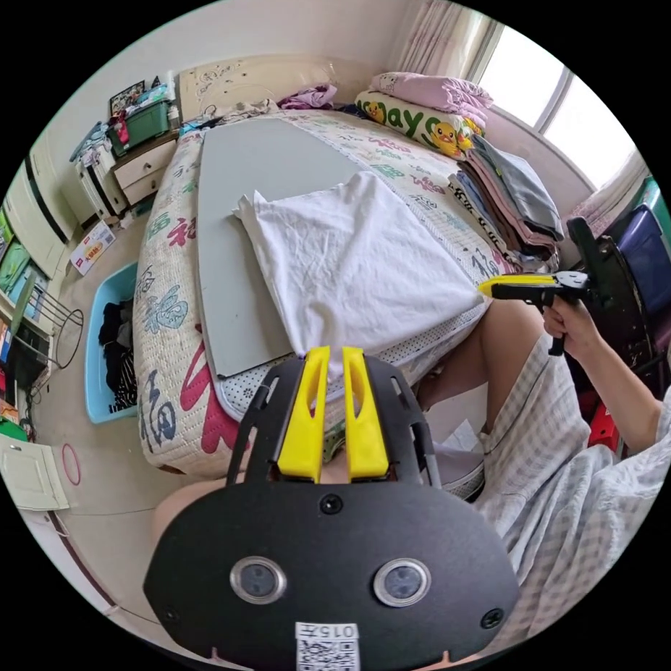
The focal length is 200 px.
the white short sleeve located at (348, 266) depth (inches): 10.1
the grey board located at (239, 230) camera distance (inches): 11.8
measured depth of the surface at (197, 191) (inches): 14.9
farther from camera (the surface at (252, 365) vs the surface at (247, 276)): surface at (247, 276)
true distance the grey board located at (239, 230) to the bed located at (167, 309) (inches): 6.9
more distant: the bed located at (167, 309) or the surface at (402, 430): bed located at (167, 309)
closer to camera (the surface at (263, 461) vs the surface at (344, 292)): surface at (263, 461)
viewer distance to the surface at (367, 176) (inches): 13.5
